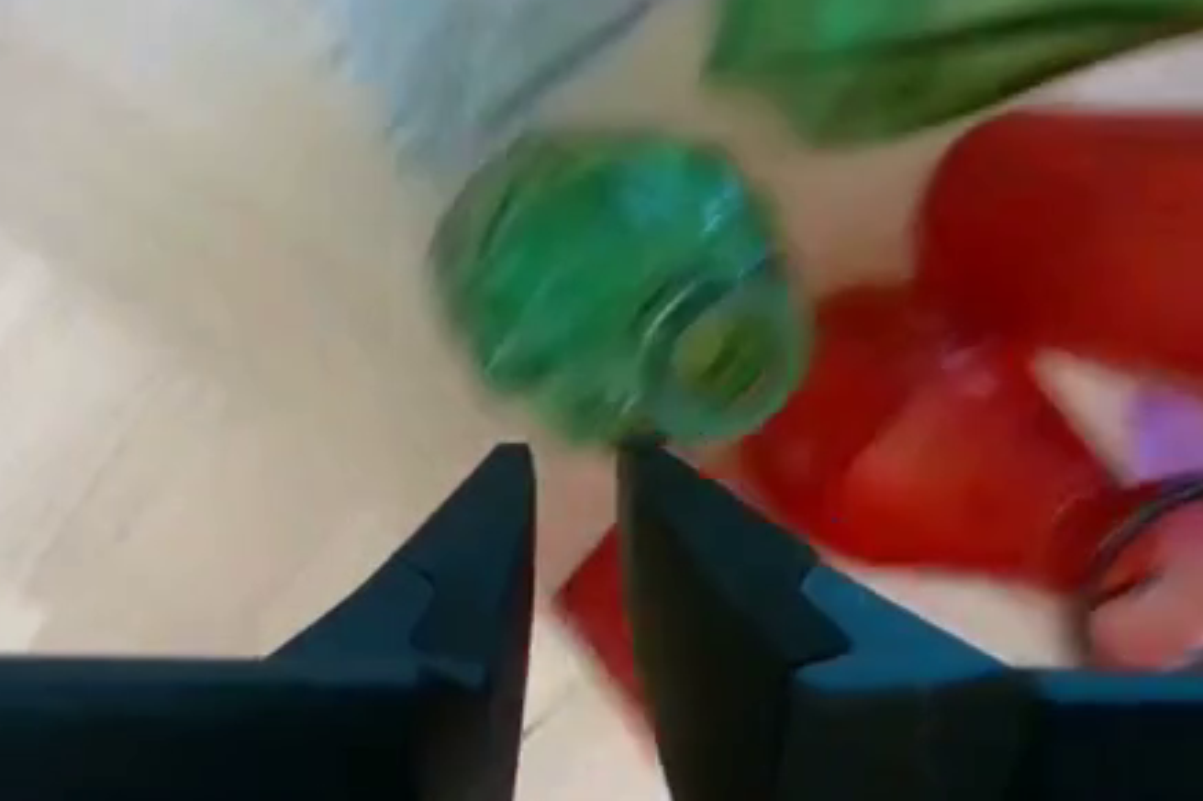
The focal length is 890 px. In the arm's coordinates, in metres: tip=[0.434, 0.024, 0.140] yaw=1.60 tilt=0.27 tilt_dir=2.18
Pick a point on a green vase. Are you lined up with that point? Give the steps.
Green vase: at (623, 304)
Going straight down, the gripper lands at: (472, 366)
Error right in the image ≈ 0.020 m
Error up in the image ≈ 0.013 m
Image right, in the arm's axes = (cos(yaw), sin(yaw)) = (cos(1.60), sin(1.60)) = (-0.029, 1.000)
Image up, in the arm's axes = (-sin(yaw), cos(yaw)) = (-1.000, -0.029)
Move = error right × image right + error up × image up = 0.020 × (-0.029, 1.000) + 0.013 × (-1.000, -0.029) = (-0.014, 0.020) m
Goal = tip + move = (0.434, 0.024) + (-0.014, 0.020) = (0.420, 0.044) m
Length of the move = √((-0.014)² + 0.020²) = 0.024 m
Lined up (within 0.02 m)? 0.024 ≥ 0.02, so no
